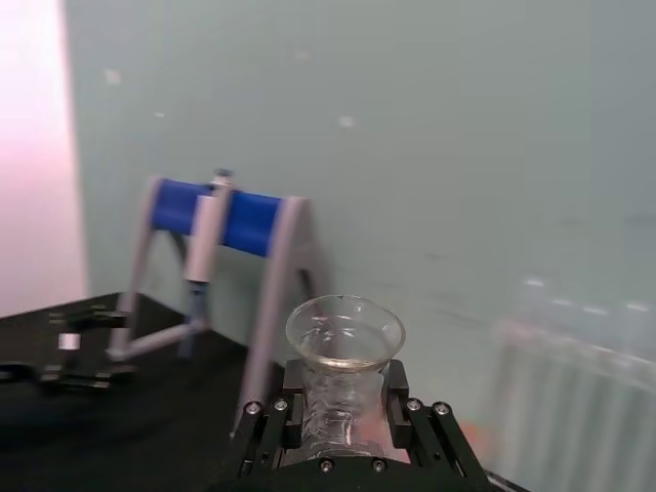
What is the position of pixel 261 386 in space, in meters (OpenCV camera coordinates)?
(-0.068, 0.152, 0.434)

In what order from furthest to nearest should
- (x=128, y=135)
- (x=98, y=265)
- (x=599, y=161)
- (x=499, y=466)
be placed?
1. (x=98, y=265)
2. (x=128, y=135)
3. (x=499, y=466)
4. (x=599, y=161)

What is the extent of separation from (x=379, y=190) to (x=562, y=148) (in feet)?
0.62

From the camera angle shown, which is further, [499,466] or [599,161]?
[499,466]

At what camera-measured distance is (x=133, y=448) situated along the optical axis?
1.409 ft

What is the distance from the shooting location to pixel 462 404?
43.7 centimetres

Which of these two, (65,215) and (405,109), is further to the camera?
(65,215)

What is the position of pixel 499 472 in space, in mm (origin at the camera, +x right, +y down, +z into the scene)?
(180, 233, 413)

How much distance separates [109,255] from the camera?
96.4 cm

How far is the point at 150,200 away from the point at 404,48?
40.1 cm

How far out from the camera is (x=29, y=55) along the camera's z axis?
888 mm

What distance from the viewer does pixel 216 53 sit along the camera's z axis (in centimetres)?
61.6

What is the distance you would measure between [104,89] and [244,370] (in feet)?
2.23

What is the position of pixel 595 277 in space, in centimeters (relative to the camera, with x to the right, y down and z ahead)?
(23.2, 2.7, 34.5)

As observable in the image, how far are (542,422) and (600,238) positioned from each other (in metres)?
0.18

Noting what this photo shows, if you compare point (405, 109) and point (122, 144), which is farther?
point (122, 144)

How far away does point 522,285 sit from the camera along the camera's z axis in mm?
384

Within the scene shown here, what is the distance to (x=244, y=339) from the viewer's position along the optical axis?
673 mm

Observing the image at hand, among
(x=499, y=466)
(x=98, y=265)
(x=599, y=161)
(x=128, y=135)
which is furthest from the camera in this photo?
(x=98, y=265)

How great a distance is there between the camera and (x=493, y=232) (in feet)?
1.29

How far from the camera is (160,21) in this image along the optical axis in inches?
27.42

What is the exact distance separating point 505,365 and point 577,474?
112 millimetres

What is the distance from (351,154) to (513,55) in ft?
0.65
